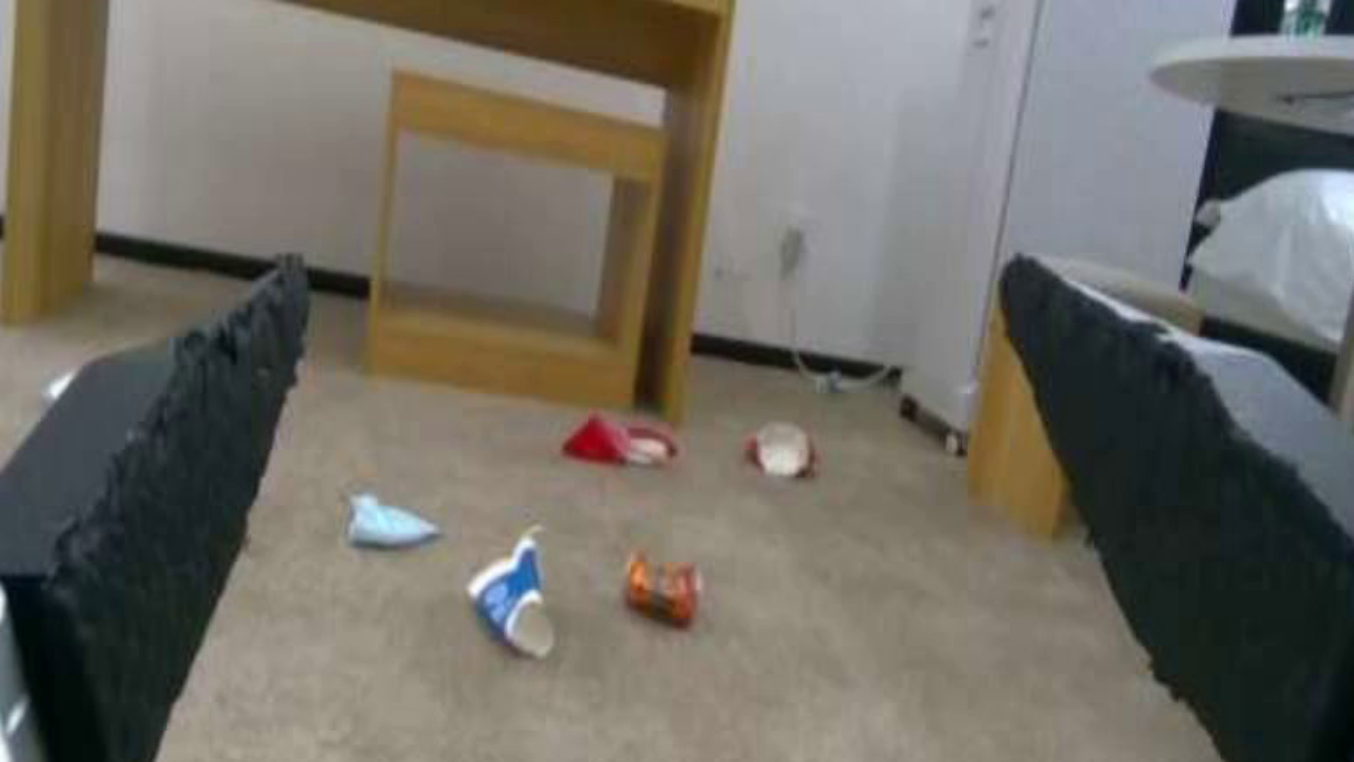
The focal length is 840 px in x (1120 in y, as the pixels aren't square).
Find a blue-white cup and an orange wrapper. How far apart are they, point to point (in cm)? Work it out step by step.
Blue-white cup: pixel (515, 594), depth ≈ 97.8 cm
Orange wrapper: pixel (661, 585), depth ≈ 106.9 cm
Gap in the image plane ≈ 17.8 cm
Depth gap = 106.9 - 97.8 = 9.1 cm
Straight-line distance = √(gap in the image plane² + depth gap²) = √(17.8² + 9.1²) = 20.0 cm
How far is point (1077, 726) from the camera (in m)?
1.059
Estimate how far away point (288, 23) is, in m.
2.170
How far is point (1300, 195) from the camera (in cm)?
244.0
